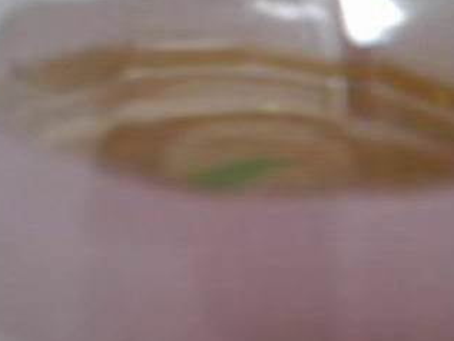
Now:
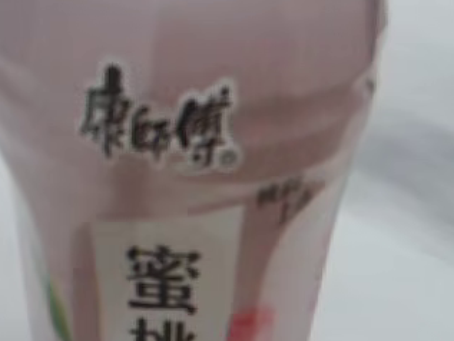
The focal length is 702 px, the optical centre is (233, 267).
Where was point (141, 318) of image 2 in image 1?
out of view
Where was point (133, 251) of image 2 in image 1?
out of view
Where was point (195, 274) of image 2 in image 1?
out of view
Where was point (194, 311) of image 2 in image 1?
out of view
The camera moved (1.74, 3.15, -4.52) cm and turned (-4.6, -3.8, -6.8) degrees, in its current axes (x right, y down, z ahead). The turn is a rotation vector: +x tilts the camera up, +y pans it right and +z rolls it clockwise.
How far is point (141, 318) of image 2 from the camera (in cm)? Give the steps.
Match in image 1: out of view, so can't triangulate
Estimated depth ≈ 11.6 cm
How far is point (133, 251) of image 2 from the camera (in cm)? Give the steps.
Match in image 1: out of view, so can't triangulate
Estimated depth ≈ 10.6 cm
